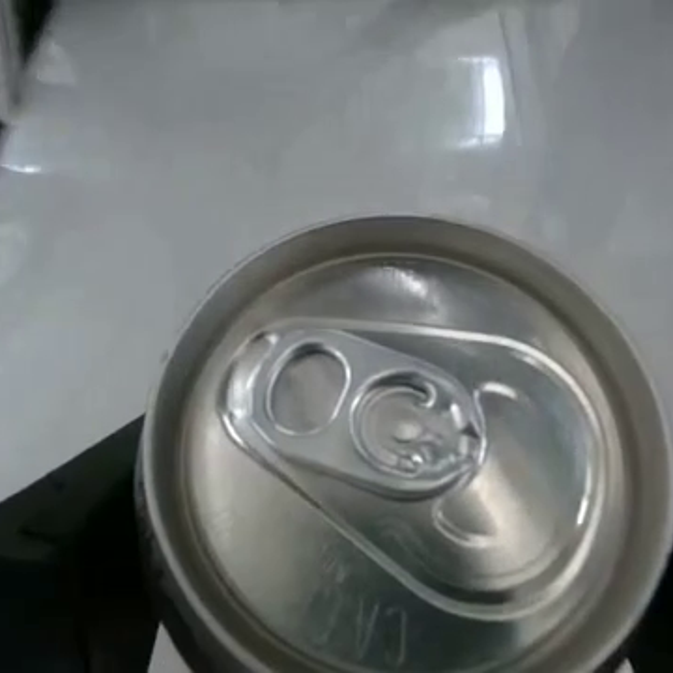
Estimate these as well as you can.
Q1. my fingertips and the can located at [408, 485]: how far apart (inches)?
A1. around 2 inches

